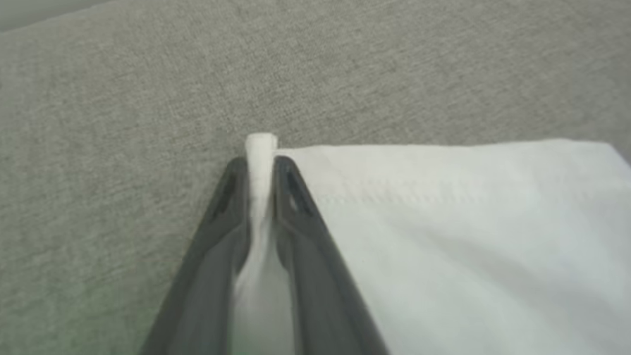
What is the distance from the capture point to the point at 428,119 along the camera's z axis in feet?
0.36

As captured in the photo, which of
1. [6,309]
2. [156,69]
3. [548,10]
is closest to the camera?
[6,309]

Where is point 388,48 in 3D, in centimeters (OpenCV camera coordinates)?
(2.5, -4.4, 11.9)

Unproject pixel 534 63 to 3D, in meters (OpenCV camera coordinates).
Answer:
(0.075, -0.039, 0.123)

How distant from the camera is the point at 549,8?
0.445 ft

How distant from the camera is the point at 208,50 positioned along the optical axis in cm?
11.0

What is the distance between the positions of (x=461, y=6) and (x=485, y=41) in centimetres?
1.8

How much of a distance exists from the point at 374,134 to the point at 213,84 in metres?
0.05

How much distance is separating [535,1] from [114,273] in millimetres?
173

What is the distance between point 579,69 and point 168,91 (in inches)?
5.50

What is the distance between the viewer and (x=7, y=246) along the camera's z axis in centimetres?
8.1

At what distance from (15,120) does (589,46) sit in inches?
7.76

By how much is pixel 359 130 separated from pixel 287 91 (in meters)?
0.03

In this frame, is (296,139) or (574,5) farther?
(574,5)

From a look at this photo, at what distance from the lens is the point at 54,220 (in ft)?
0.28

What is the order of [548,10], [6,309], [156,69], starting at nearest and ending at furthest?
[6,309], [156,69], [548,10]

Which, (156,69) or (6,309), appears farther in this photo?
(156,69)

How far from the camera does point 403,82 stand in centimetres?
11.4

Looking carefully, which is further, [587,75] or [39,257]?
[587,75]

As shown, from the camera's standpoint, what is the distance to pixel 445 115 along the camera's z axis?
11.2 centimetres

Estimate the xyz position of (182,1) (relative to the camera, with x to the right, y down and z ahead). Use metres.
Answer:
(-0.050, -0.066, 0.119)

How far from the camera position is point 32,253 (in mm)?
81

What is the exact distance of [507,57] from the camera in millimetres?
123
